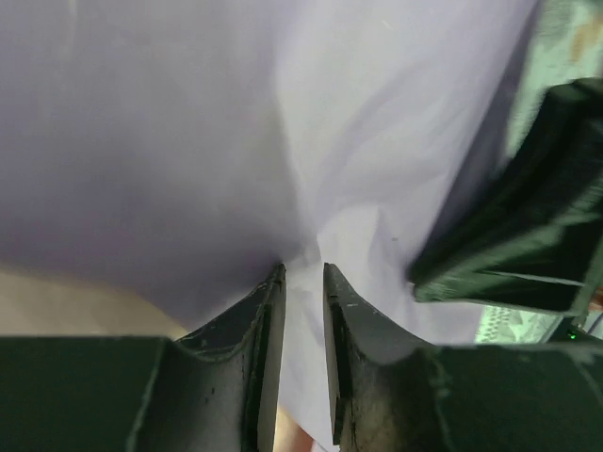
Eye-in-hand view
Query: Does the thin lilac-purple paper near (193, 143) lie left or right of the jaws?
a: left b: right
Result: a: left
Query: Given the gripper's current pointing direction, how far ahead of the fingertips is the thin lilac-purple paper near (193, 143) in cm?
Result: 1.3 cm
